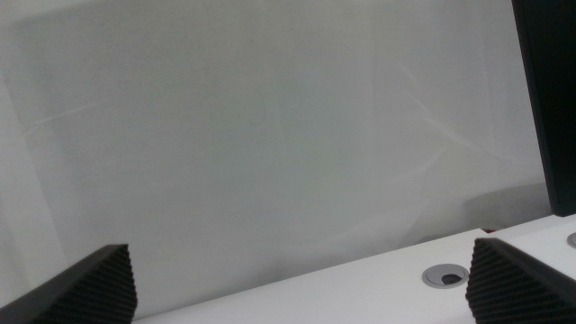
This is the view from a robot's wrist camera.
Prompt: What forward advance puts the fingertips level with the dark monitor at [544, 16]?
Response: Estimated 32.5 centimetres.

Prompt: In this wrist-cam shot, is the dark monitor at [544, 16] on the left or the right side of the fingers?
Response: Right for the dark monitor at [544, 16].

